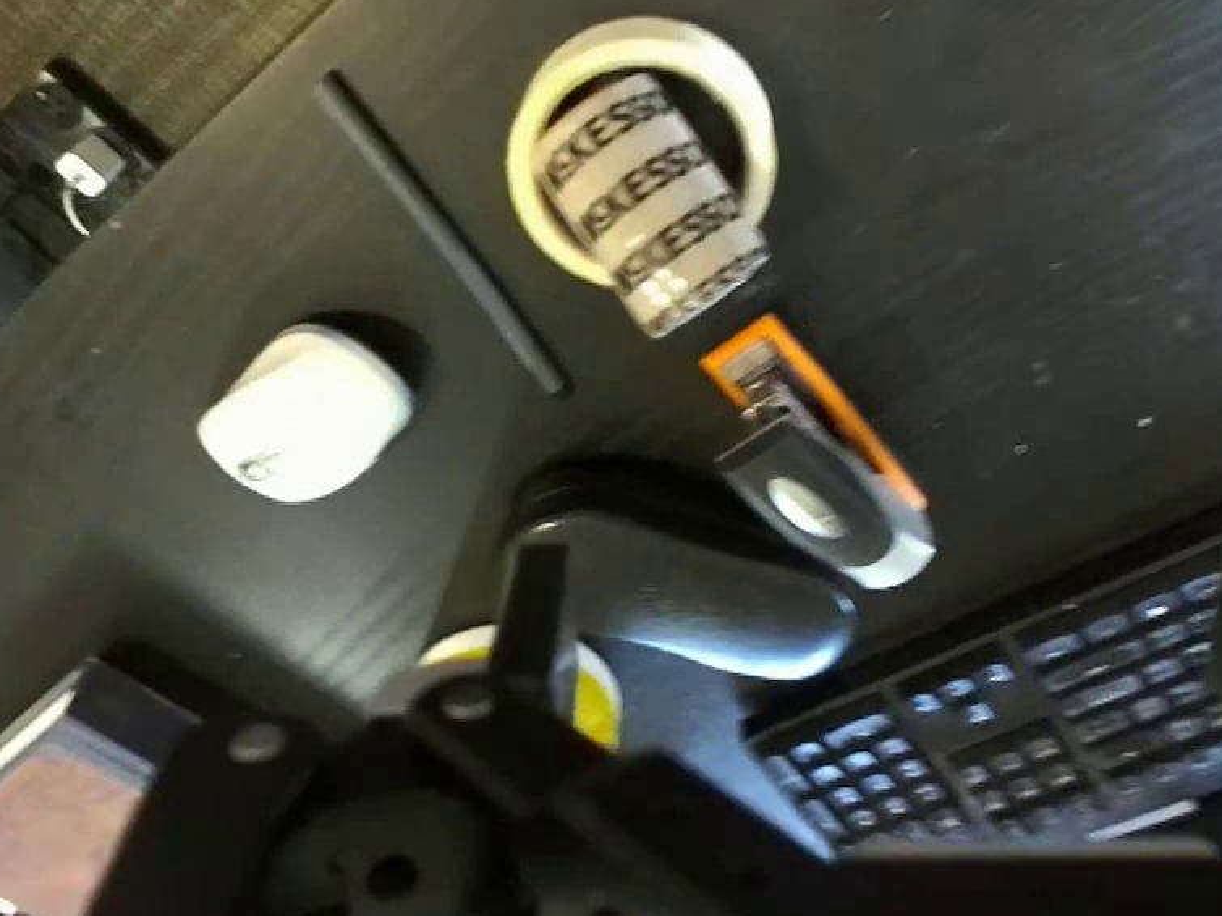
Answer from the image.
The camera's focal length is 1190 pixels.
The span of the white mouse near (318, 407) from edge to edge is 6.2 cm.
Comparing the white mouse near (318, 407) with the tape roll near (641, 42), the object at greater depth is the white mouse.
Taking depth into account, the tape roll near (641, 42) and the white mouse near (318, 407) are 19.3 cm apart.
